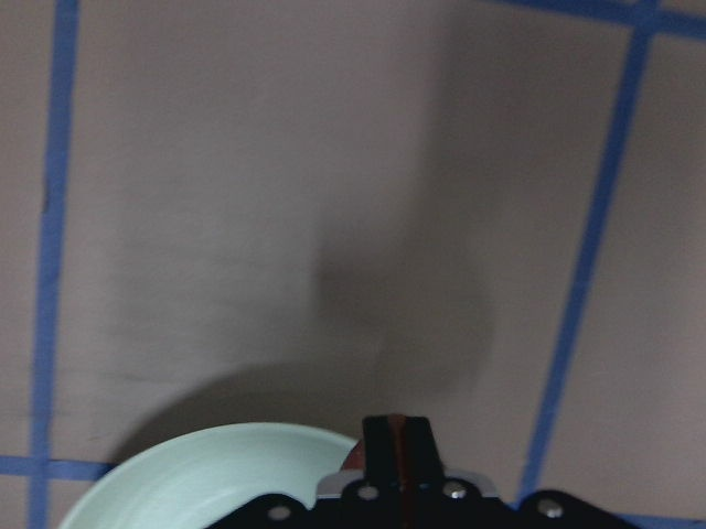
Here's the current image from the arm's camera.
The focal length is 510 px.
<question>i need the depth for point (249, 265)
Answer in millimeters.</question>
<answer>About 229 mm</answer>
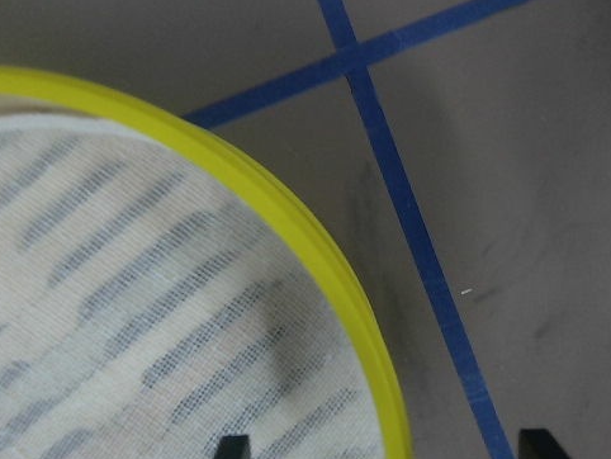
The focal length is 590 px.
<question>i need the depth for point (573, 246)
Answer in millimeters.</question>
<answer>About 256 mm</answer>
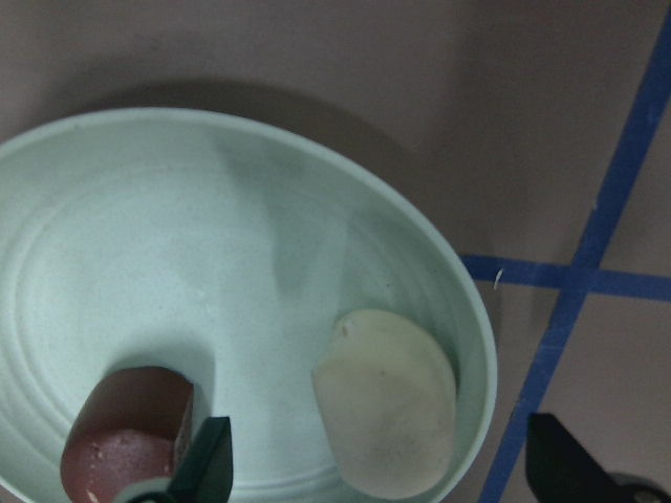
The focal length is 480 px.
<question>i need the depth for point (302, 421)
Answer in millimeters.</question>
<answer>About 203 mm</answer>
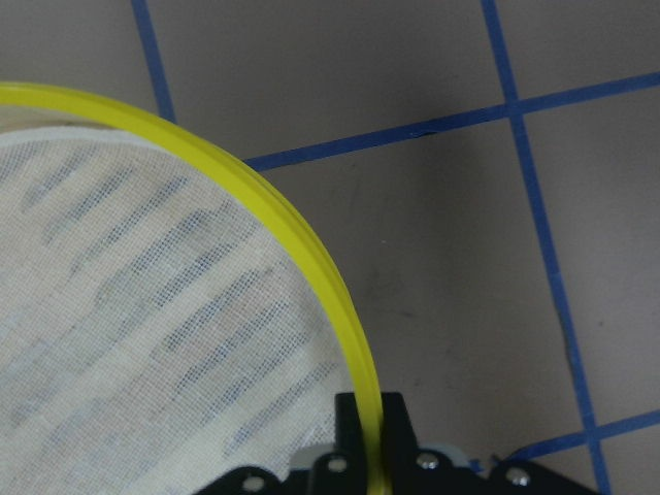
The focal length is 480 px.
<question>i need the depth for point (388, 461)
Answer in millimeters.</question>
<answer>About 122 mm</answer>
